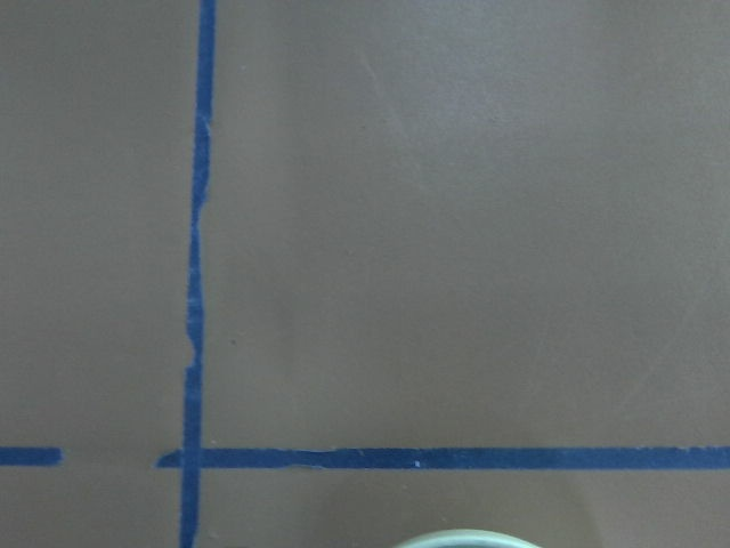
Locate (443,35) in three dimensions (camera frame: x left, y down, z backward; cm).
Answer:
(-4.1, -12.5, -27.8)

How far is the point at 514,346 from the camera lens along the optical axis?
25.3 cm

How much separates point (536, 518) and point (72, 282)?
267mm

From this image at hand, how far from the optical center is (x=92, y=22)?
31.0 centimetres

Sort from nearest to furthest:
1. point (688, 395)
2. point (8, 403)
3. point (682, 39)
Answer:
1. point (688, 395)
2. point (682, 39)
3. point (8, 403)

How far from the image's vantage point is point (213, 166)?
0.29 meters

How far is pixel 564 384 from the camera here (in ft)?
0.81

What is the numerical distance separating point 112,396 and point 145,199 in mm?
107

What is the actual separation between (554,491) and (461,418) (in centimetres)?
5.3

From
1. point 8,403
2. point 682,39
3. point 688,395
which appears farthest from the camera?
point 8,403

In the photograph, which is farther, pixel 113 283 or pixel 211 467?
pixel 113 283

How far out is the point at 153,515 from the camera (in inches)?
10.49

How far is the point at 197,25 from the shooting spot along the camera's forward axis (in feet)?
0.98

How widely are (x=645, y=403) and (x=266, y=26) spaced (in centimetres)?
27.4

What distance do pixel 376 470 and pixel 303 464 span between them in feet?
0.12

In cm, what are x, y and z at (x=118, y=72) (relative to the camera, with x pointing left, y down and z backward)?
(14.3, -11.5, -30.3)

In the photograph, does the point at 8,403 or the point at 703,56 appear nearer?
the point at 703,56

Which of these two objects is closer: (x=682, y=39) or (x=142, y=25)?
(x=682, y=39)

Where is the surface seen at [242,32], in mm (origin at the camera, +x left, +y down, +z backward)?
(69, -134, -295)

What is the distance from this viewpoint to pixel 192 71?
29.6cm

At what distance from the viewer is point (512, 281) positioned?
0.26m

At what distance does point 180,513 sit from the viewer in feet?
0.87

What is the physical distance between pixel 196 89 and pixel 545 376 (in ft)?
0.78
